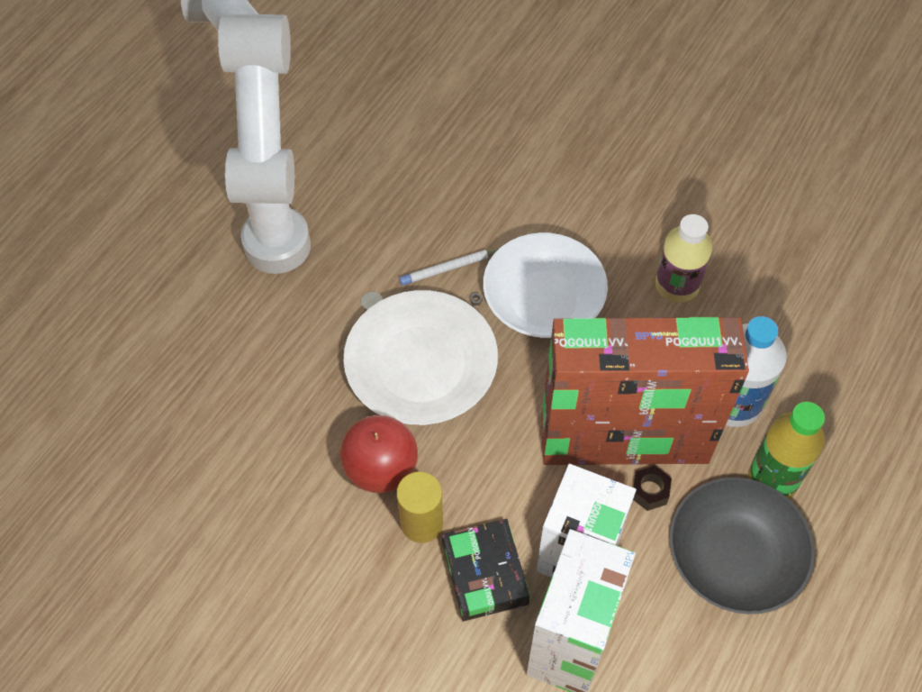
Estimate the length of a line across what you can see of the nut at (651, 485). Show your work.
True size ≈ 4.6 cm
Opposite edges: (651, 466), (651, 508)
Apparent size = 508 - 466 = 42 px
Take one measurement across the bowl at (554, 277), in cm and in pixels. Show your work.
True size ≈ 13.8 cm
Opposite edges: (490, 307), (597, 259)
Apparent size = √((597 - 490)² + (307 - 259)²) = 117 px
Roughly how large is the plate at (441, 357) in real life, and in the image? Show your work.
True size ≈ 17.0 cm
Opposite edges: (344, 357), (497, 357)
Apparent size = 497 - 344 = 153 px
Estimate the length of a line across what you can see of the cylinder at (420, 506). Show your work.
True size ≈ 4.4 cm
Opposite edges: (398, 508), (442, 506)
Apparent size = √((442 - 398)² + (508 - 506)²) = 44 px
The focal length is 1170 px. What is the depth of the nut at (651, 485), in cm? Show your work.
Depth = focal length × true size / apparent size = 1170 × 4.6 / 42 = 128.1 cm
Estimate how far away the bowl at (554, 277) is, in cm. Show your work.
Depth = focal length × true size / apparent size = 1170 × 13.8 / 117 = 138.0 cm
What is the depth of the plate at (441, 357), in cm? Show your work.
Depth = focal length × true size / apparent size = 1170 × 17.0 / 153 = 130.0 cm
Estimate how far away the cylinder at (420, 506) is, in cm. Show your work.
Depth = focal length × true size / apparent size = 1170 × 4.4 / 44 = 117.0 cm
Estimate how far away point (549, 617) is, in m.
1.01
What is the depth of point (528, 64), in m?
1.55
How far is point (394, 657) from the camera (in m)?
1.16
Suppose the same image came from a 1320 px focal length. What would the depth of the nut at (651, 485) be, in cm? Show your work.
Depth = focal length × true size / apparent size = 1320 × 4.6 / 42 = 144.6 cm
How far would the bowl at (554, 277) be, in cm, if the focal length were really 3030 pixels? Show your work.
Depth = focal length × true size / apparent size = 3030 × 13.8 / 117 = 357.4 cm
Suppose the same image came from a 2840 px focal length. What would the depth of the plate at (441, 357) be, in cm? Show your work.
Depth = focal length × true size / apparent size = 2840 × 17.0 / 153 = 315.6 cm
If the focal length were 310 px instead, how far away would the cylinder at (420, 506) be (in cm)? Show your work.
Depth = focal length × true size / apparent size = 310 × 4.4 / 44 = 31.0 cm
